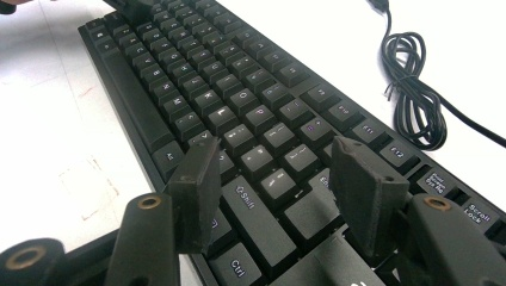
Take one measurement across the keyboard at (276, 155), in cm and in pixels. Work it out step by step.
Physical size ≈ 12.8 cm
Endpoints: (193, 263), (331, 86)
Size in the image = √((331 − 193)² + (263 − 86)²) = 224 px
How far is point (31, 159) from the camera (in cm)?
17.8
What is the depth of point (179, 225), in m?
0.070
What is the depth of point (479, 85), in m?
0.190
